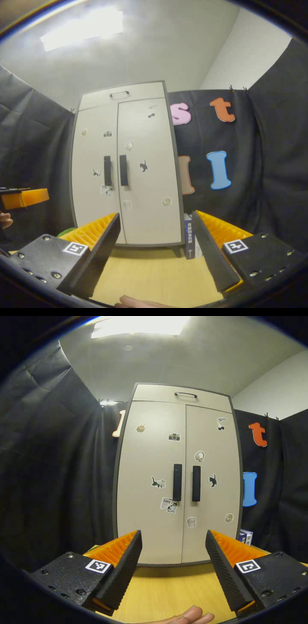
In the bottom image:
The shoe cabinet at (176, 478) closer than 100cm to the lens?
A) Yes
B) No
A
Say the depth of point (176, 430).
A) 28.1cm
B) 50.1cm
B
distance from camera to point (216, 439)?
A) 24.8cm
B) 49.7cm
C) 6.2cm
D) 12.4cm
B
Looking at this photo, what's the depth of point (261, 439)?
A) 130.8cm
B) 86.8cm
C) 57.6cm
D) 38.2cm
B
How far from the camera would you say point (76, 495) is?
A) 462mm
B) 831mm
B
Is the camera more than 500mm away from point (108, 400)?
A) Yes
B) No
A
